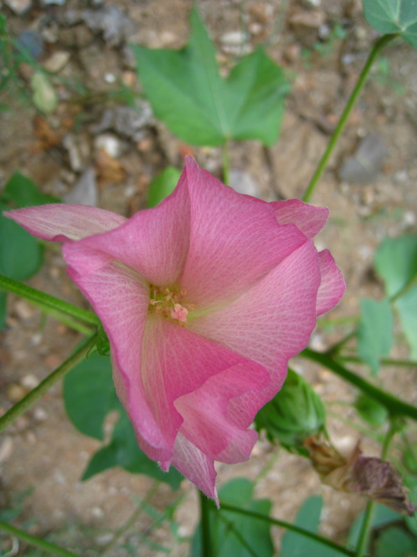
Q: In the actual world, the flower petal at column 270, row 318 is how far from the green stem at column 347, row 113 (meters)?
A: 0.094 meters
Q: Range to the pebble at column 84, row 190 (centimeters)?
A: 31.4 centimeters
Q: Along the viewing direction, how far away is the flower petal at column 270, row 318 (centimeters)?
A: 15.9 centimeters
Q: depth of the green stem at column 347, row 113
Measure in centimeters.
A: 22.3 centimeters
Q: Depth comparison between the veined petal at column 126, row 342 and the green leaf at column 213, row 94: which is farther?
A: the green leaf
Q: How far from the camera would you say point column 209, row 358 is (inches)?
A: 6.2 inches
